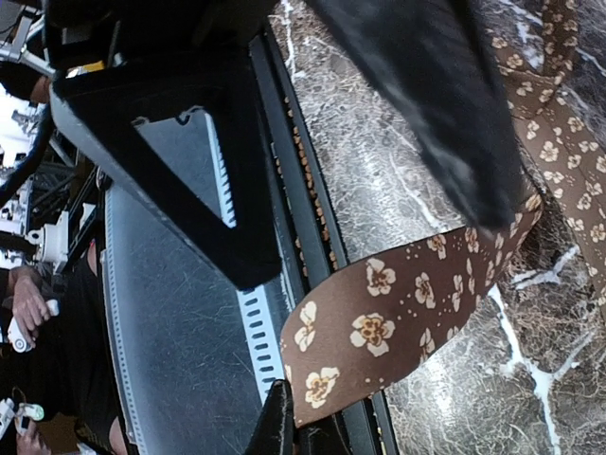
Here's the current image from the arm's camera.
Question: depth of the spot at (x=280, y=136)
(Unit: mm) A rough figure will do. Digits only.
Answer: 304

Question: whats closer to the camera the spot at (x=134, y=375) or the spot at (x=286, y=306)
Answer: spot at (x=286, y=306)

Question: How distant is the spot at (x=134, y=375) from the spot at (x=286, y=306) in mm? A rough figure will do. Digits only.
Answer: 361

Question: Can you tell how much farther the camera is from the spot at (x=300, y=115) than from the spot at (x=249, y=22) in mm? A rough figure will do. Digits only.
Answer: 202

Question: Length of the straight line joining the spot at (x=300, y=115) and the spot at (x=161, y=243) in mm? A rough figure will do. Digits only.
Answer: 261

